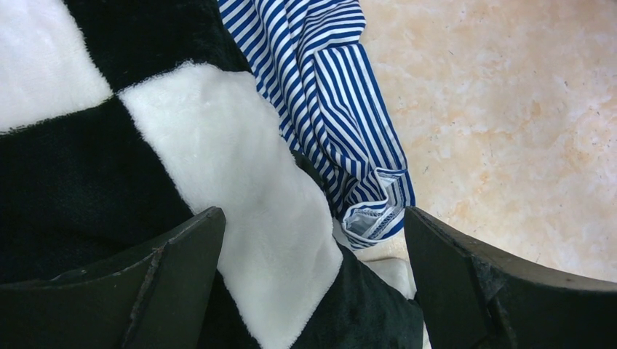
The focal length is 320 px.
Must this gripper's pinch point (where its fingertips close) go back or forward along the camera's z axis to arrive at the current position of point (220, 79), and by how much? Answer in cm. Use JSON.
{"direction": "forward", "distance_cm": 2.5}

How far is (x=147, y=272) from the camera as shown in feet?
0.266

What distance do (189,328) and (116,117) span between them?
97 mm

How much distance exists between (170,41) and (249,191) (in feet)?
0.295

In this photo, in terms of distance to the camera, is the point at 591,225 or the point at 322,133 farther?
the point at 591,225

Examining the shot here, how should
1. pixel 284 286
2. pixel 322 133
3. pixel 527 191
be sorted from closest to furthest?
1. pixel 284 286
2. pixel 322 133
3. pixel 527 191

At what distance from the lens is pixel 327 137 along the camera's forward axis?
297mm

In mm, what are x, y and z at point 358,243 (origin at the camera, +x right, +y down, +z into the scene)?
(41, 64, 290)

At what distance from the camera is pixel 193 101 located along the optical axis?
0.155 m

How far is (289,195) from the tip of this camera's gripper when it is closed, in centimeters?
3.3

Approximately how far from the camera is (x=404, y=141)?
350 mm

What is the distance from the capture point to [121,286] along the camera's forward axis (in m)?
0.070

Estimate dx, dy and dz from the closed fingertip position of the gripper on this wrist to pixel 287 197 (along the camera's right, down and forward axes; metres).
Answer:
(-0.015, -0.007, 0.028)

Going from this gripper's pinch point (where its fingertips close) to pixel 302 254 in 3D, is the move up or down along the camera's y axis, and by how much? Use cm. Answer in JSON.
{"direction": "down", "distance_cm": 2.4}

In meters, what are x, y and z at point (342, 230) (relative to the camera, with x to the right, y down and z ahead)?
(0.023, 0.046, 0.258)

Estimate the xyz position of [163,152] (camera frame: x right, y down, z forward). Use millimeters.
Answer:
(-68, -10, 142)

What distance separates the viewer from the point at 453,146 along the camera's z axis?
359mm

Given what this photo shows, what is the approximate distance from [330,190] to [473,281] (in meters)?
0.224

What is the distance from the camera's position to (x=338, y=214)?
0.974 feet

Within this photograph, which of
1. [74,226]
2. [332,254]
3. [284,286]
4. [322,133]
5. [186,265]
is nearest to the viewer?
[186,265]

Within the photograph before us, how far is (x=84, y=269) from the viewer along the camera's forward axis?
80 mm

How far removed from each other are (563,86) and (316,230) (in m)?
0.396

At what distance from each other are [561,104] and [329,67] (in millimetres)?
303

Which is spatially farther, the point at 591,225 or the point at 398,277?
the point at 591,225

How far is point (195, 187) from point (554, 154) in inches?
16.47

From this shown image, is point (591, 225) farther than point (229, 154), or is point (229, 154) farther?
point (591, 225)

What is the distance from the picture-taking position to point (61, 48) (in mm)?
138
